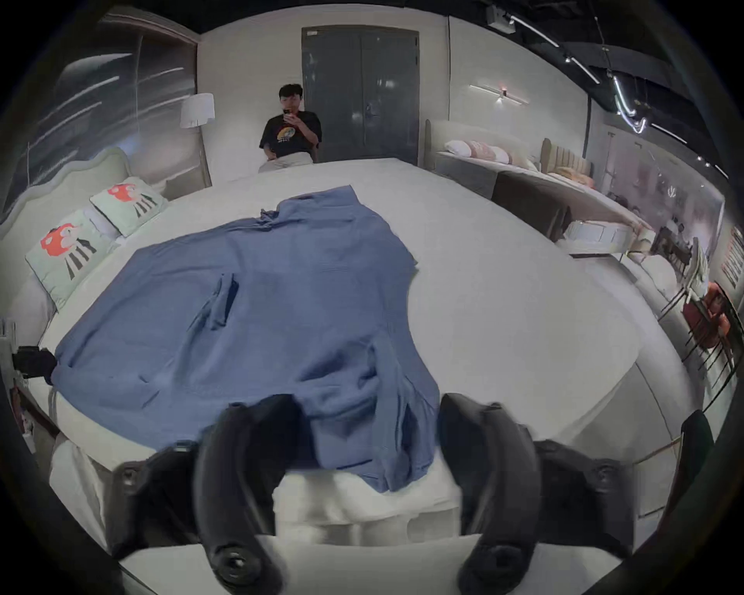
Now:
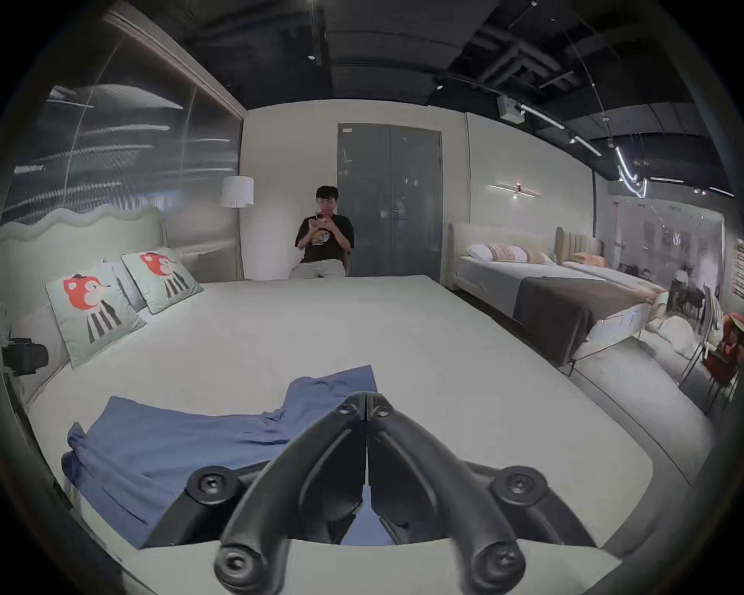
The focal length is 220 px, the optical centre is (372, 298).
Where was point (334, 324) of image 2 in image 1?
[293, 188]
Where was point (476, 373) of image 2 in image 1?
[430, 207]
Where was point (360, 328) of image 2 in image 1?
[318, 187]
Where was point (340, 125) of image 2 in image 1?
[304, 29]
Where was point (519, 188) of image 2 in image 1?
[504, 93]
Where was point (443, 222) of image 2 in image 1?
[419, 119]
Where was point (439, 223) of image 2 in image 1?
[415, 119]
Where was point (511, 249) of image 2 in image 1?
[492, 149]
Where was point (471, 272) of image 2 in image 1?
[448, 166]
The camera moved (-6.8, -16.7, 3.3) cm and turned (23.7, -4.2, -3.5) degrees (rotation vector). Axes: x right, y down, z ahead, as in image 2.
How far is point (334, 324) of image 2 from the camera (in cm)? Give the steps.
In image 1: (293, 188)
Lens distortion: too large to triangulate
Depth ≈ 69.9 cm
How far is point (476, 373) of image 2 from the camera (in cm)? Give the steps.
In image 1: (430, 207)
Lens distortion: too large to triangulate
Depth ≈ 44.8 cm
